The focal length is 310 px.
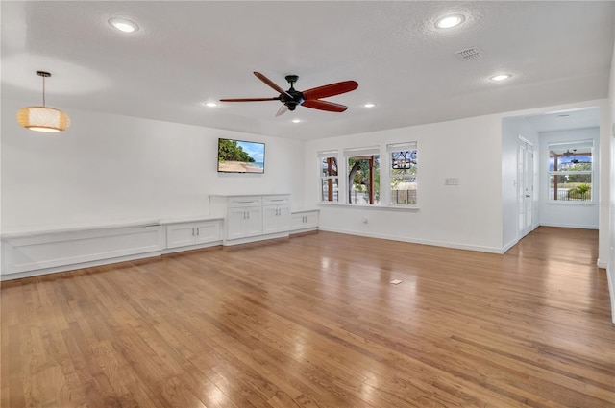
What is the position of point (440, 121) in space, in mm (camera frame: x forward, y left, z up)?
(6102, -2585, 1605)

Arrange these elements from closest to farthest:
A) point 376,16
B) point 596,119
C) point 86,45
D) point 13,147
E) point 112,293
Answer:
point 376,16
point 86,45
point 112,293
point 13,147
point 596,119

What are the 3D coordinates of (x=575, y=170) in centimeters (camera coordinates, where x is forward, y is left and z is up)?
(830, -707, 89)

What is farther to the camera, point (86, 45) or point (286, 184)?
point (286, 184)

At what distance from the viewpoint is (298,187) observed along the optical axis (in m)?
8.70

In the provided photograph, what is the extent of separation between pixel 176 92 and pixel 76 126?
2.01 m

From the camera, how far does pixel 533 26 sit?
257 cm

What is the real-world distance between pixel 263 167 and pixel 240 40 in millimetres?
4909

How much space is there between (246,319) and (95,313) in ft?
5.04

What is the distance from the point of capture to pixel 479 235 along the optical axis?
5777mm

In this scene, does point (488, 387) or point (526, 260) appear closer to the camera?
point (488, 387)

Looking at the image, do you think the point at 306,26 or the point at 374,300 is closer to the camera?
the point at 306,26

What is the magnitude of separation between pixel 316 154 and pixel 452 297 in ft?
18.9

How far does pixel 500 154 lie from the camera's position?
18.0ft

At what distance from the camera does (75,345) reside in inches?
98.2

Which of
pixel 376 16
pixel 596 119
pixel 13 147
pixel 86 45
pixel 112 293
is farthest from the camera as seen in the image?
pixel 596 119

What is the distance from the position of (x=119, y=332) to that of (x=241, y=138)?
17.1 ft

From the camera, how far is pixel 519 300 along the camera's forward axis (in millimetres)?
3322

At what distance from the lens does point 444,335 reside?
2594mm

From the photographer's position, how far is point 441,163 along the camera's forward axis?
6.25 meters

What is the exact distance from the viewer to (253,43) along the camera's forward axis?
9.36 feet

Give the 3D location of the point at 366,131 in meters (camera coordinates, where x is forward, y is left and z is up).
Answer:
(7.24, -1.36, 1.68)

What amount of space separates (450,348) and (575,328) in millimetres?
1233
